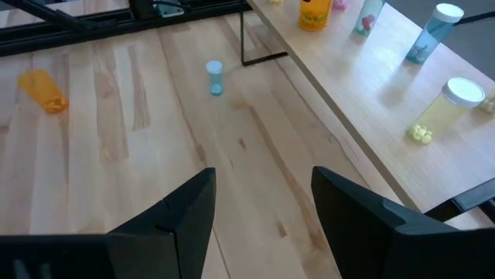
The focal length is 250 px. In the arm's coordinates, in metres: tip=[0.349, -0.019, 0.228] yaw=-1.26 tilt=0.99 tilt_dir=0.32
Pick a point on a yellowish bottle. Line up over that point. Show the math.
Yellowish bottle: pixel (453, 105)
Where the gripper would land: (256, 271)
Error right in the picture ≈ 0.150 m
Error up in the picture ≈ 0.085 m
Picture right, in the arm's axes = (cos(yaw), sin(yaw)) = (cos(-1.26), sin(-1.26)) = (0.306, -0.952)
Picture up, in the arm's axes = (-sin(yaw), cos(yaw)) = (0.952, 0.306)
Move = error right × picture right + error up × picture up = 0.150 × (0.306, -0.952) + 0.085 × (0.952, 0.306) = (0.127, -0.117) m
New position = tip + move = (0.349, -0.019) + (0.127, -0.117) = (0.476, -0.136) m
Length of the move = √(0.127² + (-0.117)²) = 0.173 m
Lined up to begin with (within 0.02 m)? 0.173 ≥ 0.02, so no
